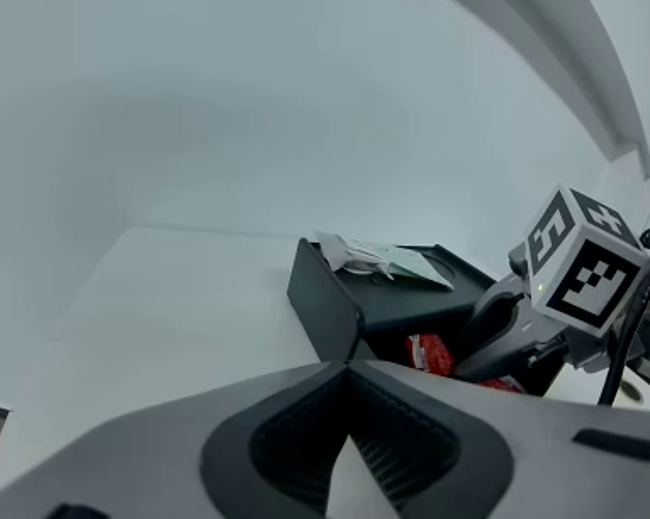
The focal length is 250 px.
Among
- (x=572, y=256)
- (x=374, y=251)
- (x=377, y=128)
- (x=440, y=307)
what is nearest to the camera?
(x=572, y=256)

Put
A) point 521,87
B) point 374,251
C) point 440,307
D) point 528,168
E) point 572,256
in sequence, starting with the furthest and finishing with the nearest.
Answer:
point 528,168 → point 521,87 → point 374,251 → point 440,307 → point 572,256

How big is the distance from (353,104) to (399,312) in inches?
14.84

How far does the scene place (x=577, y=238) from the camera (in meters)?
0.111

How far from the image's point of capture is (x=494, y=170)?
0.586 meters

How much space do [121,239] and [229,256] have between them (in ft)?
0.575

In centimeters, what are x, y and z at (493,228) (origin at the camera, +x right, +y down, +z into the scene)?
(51.5, -9.1, 68.7)

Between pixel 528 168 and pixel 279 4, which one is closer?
pixel 279 4

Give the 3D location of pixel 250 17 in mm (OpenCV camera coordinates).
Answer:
(-123, -368, 292)

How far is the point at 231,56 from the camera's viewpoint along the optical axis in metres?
0.316

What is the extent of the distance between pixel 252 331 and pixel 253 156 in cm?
28.6

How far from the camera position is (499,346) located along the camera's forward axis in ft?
0.619

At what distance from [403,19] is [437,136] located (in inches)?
9.87

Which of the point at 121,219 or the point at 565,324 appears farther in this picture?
the point at 121,219

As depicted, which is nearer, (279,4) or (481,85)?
(279,4)

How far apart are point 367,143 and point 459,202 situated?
310 mm

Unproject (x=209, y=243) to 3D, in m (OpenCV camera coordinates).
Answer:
(-0.188, -0.024, 0.400)

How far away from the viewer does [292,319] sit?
0.294 meters

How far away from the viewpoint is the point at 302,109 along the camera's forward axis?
0.389 metres

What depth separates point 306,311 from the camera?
276 mm

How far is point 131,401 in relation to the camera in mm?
159

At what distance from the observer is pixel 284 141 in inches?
15.96

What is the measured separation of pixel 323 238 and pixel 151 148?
0.316m
